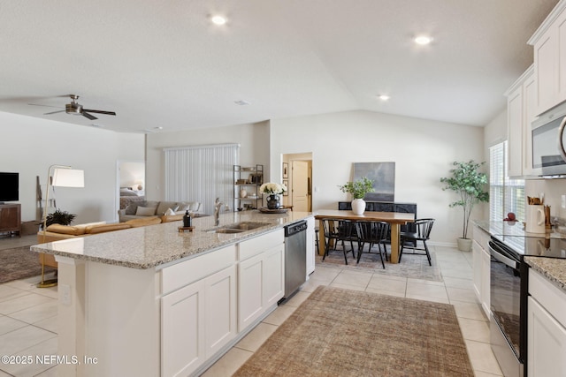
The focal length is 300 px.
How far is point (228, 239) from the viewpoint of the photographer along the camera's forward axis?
84.4 inches

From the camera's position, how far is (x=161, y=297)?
1.59m

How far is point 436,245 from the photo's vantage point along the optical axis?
6.03 metres

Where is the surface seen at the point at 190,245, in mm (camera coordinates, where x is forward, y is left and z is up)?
(1915, 593, -369)

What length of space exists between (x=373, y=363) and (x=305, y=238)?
5.48 ft

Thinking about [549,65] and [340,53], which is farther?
[340,53]

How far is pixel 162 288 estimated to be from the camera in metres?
1.60

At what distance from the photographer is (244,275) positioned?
2.35 m

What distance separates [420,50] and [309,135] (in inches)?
165

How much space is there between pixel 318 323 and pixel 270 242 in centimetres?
85

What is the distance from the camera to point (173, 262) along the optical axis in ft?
5.49

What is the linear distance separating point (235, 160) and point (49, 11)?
541 centimetres

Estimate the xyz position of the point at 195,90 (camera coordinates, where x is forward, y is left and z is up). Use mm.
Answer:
(5031, 1468, 1654)

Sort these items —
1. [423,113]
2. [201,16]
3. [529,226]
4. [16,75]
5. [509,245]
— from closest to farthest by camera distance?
[509,245] < [529,226] < [201,16] < [16,75] < [423,113]

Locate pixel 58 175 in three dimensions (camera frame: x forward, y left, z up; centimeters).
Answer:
(352, 264, 16)

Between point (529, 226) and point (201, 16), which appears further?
point (201, 16)

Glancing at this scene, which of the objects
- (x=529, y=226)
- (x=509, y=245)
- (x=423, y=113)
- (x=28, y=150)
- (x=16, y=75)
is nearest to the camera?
(x=509, y=245)

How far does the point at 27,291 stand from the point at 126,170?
392 inches

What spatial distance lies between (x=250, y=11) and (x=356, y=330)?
119 inches

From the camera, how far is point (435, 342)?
239cm

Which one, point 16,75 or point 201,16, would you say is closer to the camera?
point 201,16

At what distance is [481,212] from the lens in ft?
18.9

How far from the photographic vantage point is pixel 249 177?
7.89 m
